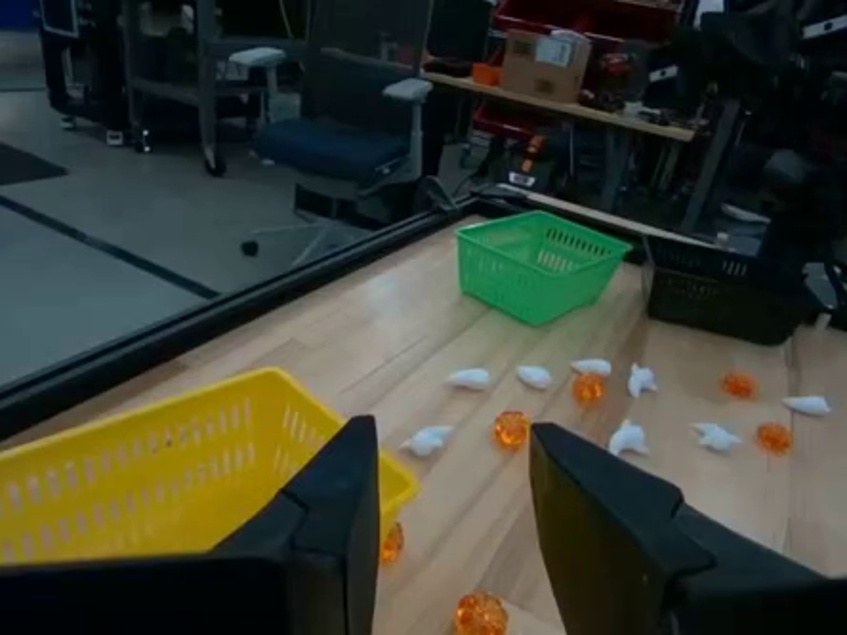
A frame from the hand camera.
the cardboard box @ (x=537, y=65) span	326 mm.
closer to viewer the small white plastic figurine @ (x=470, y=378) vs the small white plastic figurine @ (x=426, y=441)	The small white plastic figurine @ (x=426, y=441).
